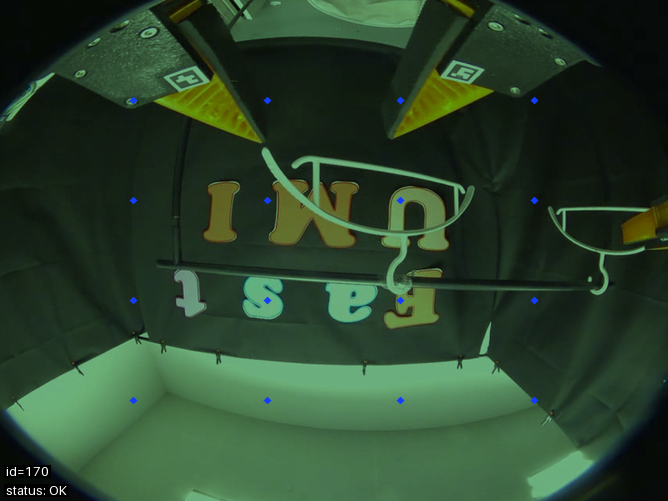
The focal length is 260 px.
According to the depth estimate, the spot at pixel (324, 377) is 6.6 feet from the camera.
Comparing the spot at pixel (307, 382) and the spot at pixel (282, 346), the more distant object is the spot at pixel (307, 382).
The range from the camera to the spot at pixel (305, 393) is 6.7 feet.
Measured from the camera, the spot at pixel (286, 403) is 6.9 feet away.
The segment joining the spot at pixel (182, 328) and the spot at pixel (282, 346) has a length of 2.1 feet.
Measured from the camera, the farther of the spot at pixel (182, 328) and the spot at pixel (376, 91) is the spot at pixel (182, 328).
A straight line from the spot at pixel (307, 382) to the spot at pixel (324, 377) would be 0.6 feet long.
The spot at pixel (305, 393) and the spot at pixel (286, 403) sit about 1.0 feet from each other.
